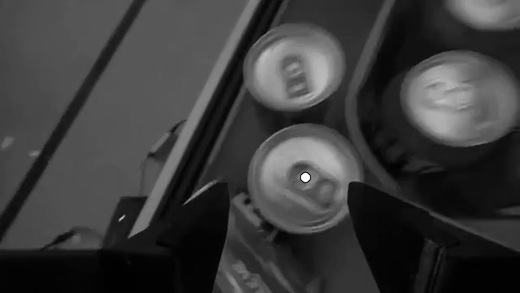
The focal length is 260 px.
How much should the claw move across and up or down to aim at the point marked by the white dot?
right by 1.0 cm, then up by 0.1 cm
